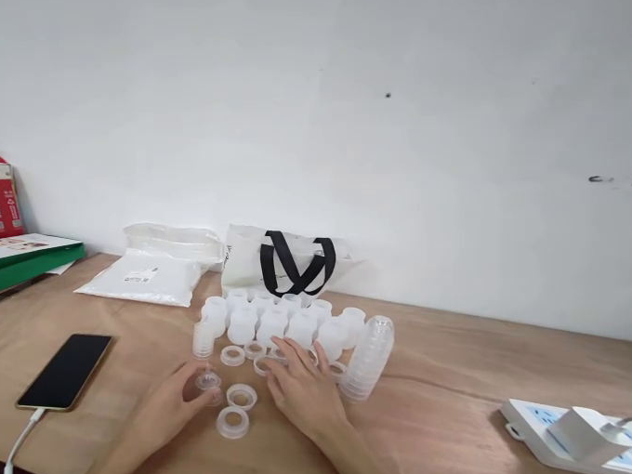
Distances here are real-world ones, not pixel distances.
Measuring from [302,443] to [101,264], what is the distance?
26.86 inches

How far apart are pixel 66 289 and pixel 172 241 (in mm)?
308

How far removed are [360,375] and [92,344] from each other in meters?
0.576

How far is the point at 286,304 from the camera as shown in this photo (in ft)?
1.890

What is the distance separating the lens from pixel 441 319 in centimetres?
83.7

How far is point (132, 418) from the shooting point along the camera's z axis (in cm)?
29.0

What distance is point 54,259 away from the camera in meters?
0.630

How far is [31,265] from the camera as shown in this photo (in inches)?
22.30

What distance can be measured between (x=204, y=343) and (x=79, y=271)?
47.1 cm

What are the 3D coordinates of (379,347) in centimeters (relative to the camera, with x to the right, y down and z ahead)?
(8.2, 20.7, 46.1)

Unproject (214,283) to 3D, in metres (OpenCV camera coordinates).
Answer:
(-0.267, 0.166, 0.750)

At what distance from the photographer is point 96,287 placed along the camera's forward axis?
571 mm

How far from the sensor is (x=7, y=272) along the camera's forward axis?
51.1cm

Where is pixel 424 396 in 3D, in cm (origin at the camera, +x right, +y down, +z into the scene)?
(16.2, 34.0, 54.5)

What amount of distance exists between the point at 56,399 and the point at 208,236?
531 millimetres

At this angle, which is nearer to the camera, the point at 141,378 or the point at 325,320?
the point at 141,378

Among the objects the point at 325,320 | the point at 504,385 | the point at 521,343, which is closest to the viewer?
the point at 325,320

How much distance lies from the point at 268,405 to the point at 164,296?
335 mm

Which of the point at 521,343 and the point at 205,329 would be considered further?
the point at 521,343

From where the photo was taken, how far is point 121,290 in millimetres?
572

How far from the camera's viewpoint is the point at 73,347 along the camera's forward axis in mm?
532

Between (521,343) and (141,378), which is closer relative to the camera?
(141,378)

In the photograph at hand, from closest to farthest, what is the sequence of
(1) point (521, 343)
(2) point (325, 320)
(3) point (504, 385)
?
(2) point (325, 320) → (3) point (504, 385) → (1) point (521, 343)
